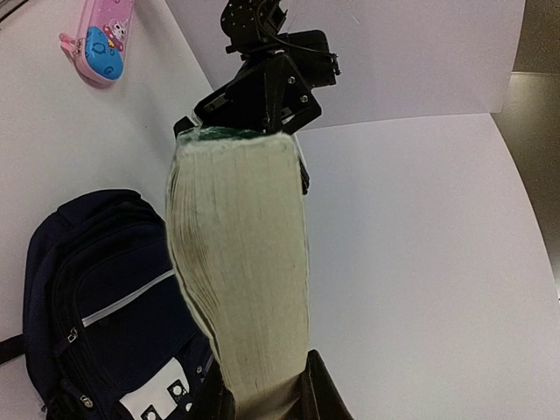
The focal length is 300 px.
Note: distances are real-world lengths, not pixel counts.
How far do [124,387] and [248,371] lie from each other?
0.311m

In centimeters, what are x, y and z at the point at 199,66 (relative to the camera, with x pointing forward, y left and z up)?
(77.9, 21.3, 41.1)

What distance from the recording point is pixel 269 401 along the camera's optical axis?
2.85 inches

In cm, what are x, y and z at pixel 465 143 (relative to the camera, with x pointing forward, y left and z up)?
(81.9, -61.4, 21.4)

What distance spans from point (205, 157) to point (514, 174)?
3.294ft

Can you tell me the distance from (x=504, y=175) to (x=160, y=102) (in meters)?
0.960

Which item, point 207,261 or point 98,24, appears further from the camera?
point 98,24

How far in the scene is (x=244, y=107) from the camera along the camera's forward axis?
0.282m

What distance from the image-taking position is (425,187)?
784 millimetres

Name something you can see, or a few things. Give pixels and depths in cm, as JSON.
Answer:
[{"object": "page block", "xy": [246, 263], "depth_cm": 6.2}]

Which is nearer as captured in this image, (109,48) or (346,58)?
(109,48)

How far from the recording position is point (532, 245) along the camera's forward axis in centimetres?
60.0

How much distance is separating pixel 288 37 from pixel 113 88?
1.076 ft

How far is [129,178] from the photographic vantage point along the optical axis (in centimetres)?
48.9

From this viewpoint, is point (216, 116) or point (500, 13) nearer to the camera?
point (216, 116)

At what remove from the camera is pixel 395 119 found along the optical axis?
94.2 cm

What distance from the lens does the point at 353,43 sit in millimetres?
724

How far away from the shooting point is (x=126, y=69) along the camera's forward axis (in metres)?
0.484
